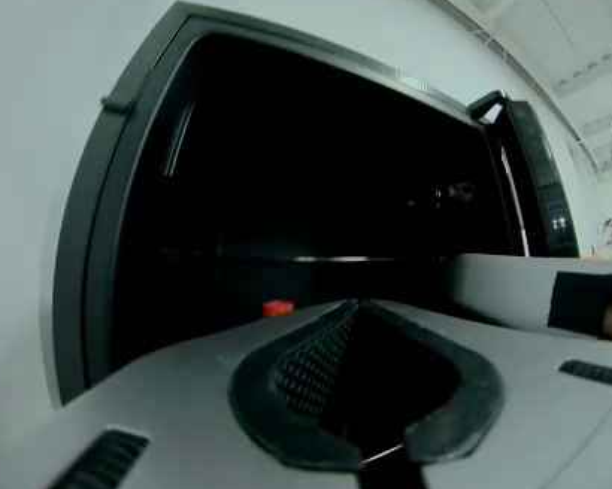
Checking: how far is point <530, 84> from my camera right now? 131.9 cm
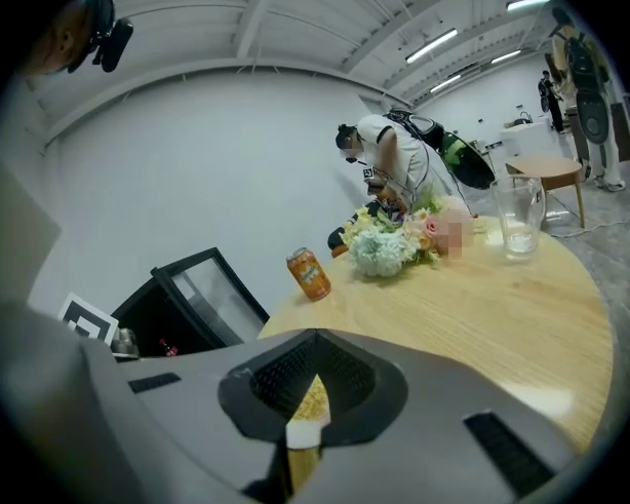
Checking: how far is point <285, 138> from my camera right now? 121.0 cm
